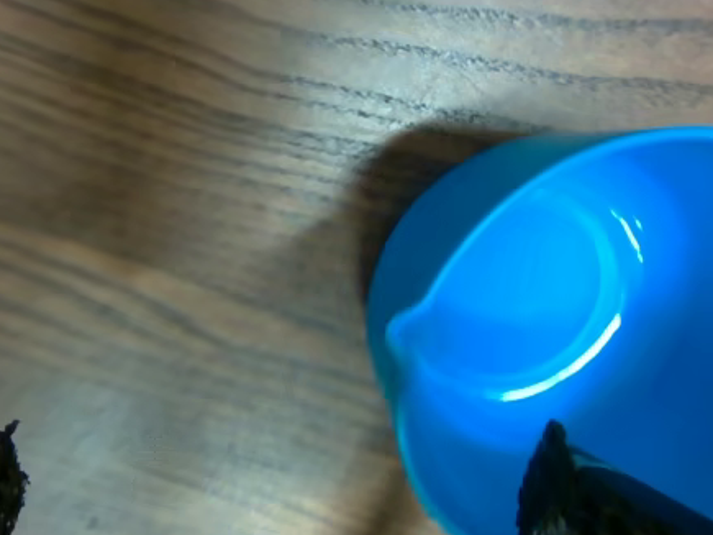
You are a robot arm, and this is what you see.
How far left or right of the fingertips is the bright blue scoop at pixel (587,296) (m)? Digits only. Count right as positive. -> 0.079
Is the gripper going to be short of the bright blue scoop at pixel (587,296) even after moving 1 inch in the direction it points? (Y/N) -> Y.
